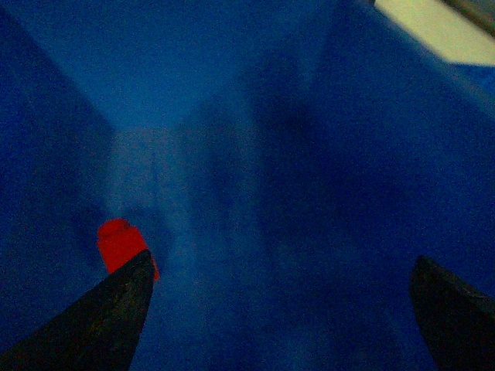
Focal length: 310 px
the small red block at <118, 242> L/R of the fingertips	left
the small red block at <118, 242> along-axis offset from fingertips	10.6 cm
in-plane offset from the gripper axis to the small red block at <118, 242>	left: 11.3 cm; down: 7.9 cm
